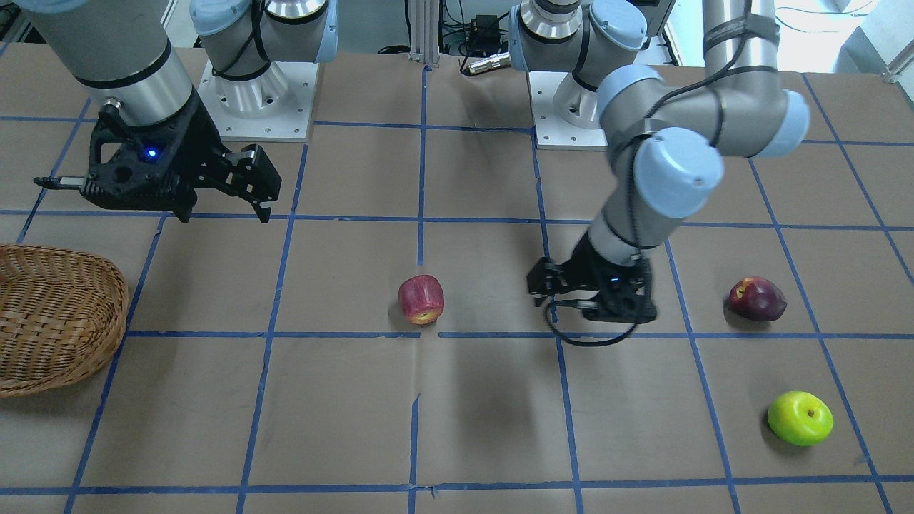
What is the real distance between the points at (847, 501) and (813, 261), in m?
0.428
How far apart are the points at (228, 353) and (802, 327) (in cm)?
100.1
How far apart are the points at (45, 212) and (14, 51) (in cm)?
50.8
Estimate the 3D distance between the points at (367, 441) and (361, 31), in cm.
204.0
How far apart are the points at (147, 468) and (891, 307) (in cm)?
128.3
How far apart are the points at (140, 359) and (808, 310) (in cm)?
115.9
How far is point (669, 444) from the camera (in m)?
0.779
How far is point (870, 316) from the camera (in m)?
0.907
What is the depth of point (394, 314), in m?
0.864
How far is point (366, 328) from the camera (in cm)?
85.5
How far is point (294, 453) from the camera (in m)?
0.749
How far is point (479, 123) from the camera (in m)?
1.100
